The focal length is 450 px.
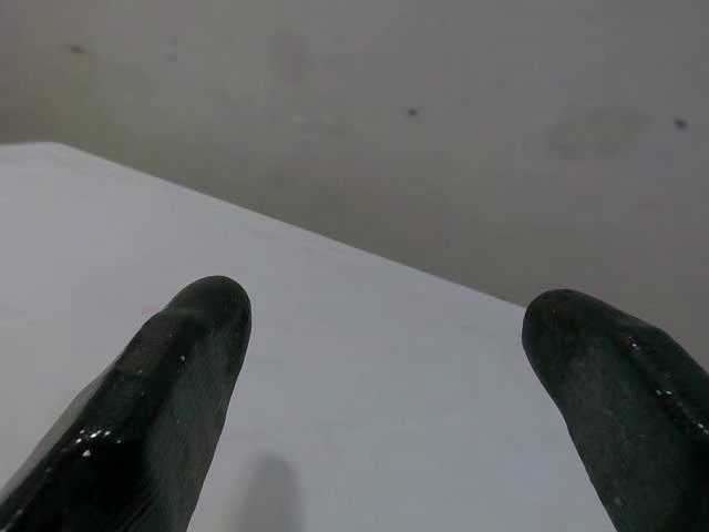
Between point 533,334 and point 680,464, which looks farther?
point 533,334

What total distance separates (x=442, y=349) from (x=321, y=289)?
3.83 inches

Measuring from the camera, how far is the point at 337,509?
179 millimetres

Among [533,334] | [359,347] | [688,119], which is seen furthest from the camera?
[688,119]

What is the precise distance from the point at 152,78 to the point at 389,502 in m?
0.868

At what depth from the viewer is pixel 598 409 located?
0.250 ft

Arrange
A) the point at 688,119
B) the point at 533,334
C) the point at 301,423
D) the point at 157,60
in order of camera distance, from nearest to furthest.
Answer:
the point at 533,334 → the point at 301,423 → the point at 688,119 → the point at 157,60

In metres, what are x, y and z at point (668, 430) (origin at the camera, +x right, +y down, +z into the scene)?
(0.042, 0.023, 0.062)

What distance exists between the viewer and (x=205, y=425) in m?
0.077

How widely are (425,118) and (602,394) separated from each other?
1.452 feet

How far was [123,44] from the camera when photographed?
82.6 cm

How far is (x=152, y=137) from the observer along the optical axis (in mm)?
863

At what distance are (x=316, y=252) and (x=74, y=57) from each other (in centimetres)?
78.8

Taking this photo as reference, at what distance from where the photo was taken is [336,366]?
256 millimetres

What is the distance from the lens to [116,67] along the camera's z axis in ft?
2.766

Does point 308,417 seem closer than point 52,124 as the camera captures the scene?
Yes

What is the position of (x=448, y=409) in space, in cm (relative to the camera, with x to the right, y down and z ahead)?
(4.7, 7.8, 23.8)

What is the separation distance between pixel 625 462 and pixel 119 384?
76mm

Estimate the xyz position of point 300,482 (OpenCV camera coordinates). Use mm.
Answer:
(-24, 91, 187)

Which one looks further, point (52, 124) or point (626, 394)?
point (52, 124)

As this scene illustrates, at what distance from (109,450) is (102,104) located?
0.989 metres

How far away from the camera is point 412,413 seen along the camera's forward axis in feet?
0.762

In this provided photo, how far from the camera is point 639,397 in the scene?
67 millimetres
